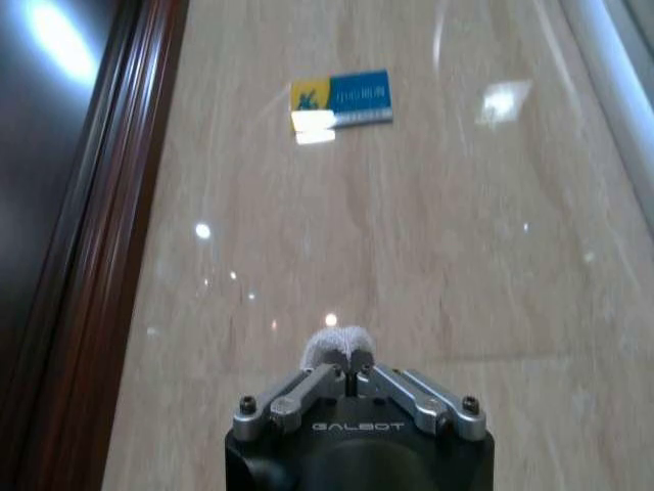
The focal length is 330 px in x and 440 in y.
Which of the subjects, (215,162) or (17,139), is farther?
(17,139)

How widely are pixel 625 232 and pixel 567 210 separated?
0.05m

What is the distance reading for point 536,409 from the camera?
267 mm

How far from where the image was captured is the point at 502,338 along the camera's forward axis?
288 mm

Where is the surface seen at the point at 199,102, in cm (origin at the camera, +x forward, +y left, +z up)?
(42.1, 16.8, 14.3)

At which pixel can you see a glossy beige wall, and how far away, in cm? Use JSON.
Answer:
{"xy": [429, 225], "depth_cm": 33.3}

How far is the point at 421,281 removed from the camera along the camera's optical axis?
0.31m

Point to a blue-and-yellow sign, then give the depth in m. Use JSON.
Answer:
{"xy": [339, 99], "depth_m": 0.400}

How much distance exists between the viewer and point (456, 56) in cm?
40.8

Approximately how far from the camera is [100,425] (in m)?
0.29

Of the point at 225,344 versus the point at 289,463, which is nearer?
the point at 289,463

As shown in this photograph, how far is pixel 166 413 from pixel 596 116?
0.50 meters

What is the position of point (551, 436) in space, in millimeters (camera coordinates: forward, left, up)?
(259, -176, -111)

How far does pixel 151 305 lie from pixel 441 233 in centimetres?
29.8

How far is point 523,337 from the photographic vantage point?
0.29 m

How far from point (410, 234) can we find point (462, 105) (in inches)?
5.71

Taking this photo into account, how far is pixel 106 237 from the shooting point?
1.135ft

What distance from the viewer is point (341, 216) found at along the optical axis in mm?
346

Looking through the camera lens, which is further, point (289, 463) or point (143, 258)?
point (143, 258)
